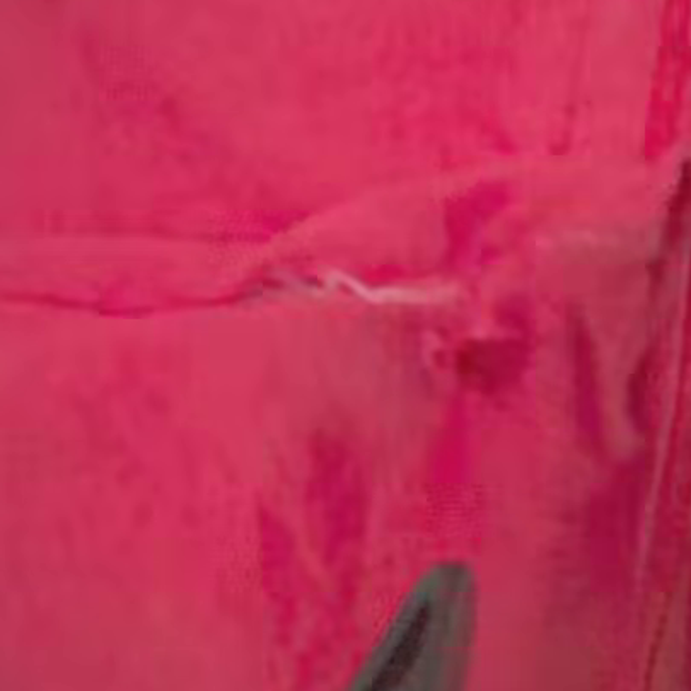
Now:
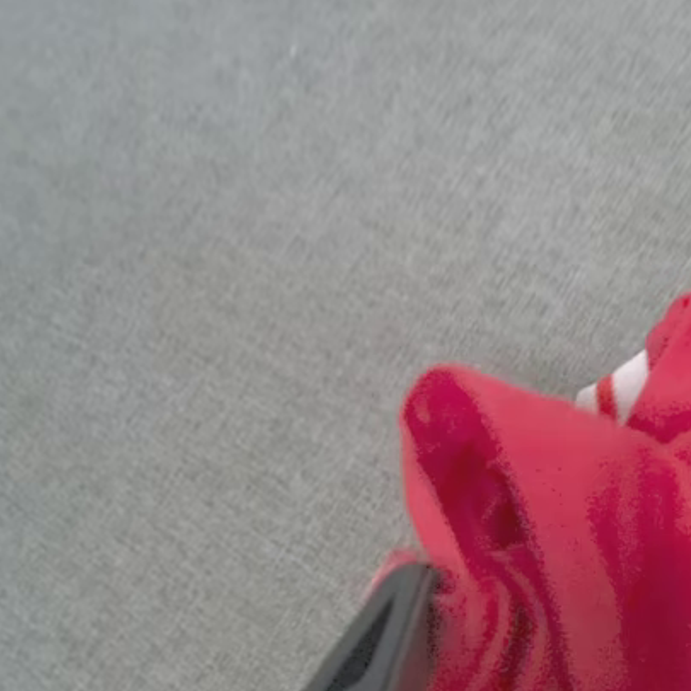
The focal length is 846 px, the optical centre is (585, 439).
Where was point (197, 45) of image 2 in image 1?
out of view
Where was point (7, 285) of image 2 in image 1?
out of view
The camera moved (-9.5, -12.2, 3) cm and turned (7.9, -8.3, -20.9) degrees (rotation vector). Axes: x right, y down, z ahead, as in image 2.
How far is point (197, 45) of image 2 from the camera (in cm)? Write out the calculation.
Match in image 1: out of view, so can't triangulate
Depth by eye ≈ 23.2 cm
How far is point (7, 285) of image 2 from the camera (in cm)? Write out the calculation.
Match in image 1: out of view, so can't triangulate
Depth by eye ≈ 21.4 cm
